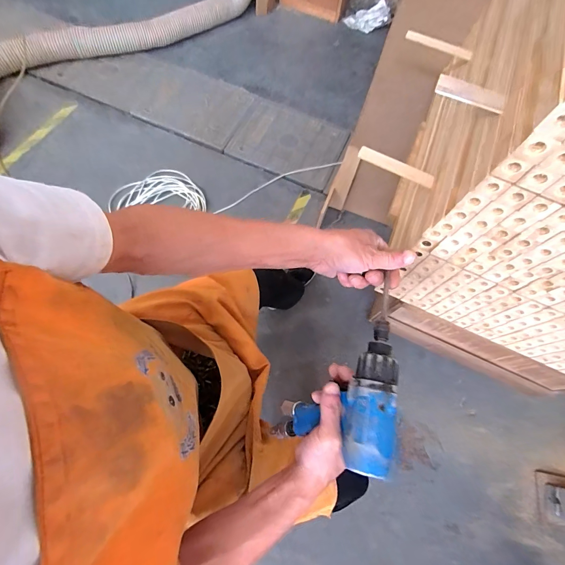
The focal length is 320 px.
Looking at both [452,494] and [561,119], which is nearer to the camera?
[561,119]

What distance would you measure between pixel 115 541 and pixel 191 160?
155.6 cm

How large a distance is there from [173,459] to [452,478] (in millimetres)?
1137

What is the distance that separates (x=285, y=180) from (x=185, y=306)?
1.061 meters

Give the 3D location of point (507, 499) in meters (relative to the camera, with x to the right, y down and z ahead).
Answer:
(0.758, 0.729, 1.063)

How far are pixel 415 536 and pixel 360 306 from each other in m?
0.740

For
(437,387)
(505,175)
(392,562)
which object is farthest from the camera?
(437,387)

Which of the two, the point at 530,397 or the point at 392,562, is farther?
the point at 530,397

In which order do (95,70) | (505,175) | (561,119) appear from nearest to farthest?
1. (561,119)
2. (505,175)
3. (95,70)

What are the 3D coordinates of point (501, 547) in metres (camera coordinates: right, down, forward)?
(0.700, 0.847, 1.009)

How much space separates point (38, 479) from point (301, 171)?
146.7 cm

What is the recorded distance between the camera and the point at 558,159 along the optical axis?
26.2 centimetres

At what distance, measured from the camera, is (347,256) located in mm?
386

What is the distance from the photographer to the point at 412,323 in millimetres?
1092

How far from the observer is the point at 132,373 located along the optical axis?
0.293 meters

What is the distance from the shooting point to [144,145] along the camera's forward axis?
156.1cm

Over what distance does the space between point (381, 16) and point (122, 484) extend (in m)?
2.697

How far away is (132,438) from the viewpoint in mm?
253

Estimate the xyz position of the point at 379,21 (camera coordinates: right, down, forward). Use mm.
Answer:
(627, -1687, 2044)

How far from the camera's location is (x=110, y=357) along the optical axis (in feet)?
0.923

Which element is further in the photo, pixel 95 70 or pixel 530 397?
pixel 95 70

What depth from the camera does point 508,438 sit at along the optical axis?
1.139 m

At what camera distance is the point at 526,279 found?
402mm
